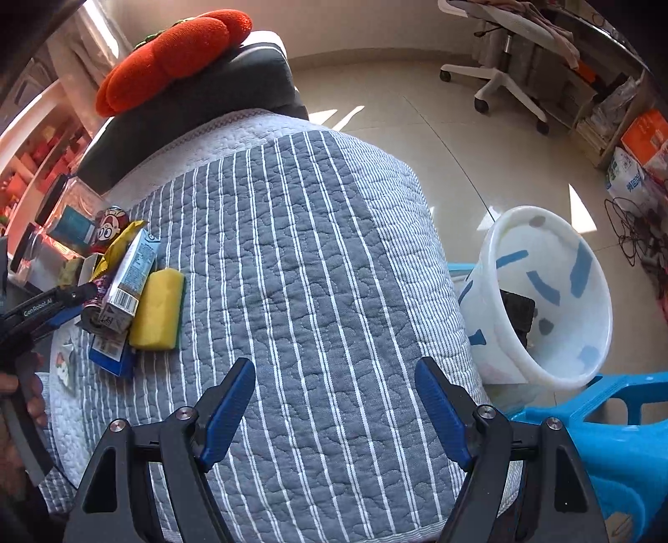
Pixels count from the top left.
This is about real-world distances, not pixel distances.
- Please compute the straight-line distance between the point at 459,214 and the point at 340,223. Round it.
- 45cm
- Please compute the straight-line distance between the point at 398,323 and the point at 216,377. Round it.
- 18cm
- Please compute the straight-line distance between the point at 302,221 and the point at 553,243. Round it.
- 30cm
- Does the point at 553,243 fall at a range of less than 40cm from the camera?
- yes
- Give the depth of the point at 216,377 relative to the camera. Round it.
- 22cm
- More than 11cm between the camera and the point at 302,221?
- yes
